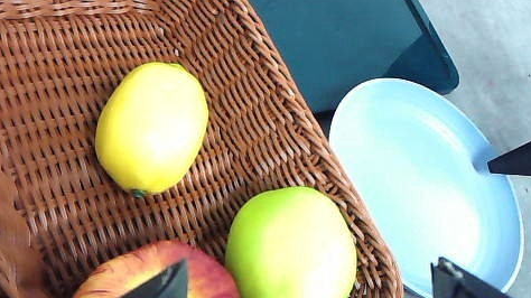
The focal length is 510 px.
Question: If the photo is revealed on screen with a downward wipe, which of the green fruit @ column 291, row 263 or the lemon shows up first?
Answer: the lemon

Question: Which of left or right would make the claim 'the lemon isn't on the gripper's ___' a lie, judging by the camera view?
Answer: left

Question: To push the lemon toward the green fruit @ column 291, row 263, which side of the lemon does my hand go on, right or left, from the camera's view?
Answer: left

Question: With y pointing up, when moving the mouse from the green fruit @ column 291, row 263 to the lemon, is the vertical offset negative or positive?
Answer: positive

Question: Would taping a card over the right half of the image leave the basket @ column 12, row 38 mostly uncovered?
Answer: yes

